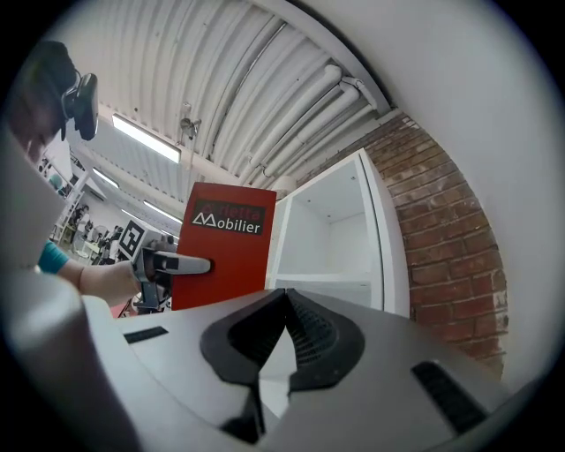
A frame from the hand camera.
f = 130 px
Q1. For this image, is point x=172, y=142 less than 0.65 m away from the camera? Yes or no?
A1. no

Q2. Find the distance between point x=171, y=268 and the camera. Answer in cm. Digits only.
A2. 17.5

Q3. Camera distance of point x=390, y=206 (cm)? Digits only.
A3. 30.9

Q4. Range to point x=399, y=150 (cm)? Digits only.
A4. 49.6

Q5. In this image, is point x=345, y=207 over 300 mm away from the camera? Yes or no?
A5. yes

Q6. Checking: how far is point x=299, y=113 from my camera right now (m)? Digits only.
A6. 0.694

